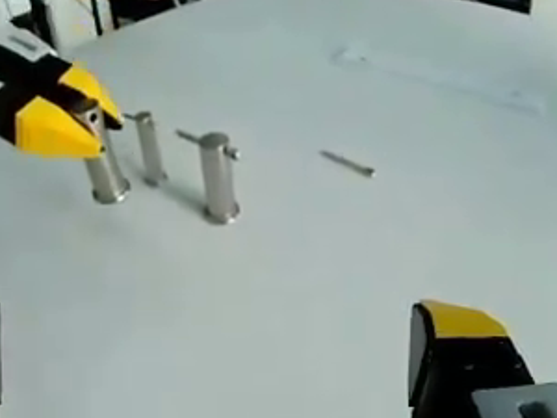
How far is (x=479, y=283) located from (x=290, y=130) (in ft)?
0.736

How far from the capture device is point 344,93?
435 mm

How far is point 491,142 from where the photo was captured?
35.9 cm

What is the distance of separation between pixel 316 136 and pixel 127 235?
0.195m

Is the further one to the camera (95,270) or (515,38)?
(515,38)

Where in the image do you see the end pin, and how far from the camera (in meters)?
(218, 177), 0.256 meters

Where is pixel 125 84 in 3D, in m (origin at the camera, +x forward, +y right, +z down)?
(0.465, -0.196, -0.159)

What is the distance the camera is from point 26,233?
262mm

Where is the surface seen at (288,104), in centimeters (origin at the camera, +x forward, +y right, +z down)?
(41.5, 1.3, -11.0)

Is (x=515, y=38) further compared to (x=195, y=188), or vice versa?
(x=515, y=38)

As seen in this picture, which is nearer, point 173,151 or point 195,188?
point 195,188

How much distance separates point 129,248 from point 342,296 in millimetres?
146

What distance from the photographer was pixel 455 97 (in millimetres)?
430

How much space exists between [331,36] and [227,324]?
51.9cm

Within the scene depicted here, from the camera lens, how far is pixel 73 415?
0.167 m

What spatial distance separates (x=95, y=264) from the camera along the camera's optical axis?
247 millimetres

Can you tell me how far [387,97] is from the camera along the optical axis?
42.9 cm

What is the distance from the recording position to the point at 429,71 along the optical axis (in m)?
0.486
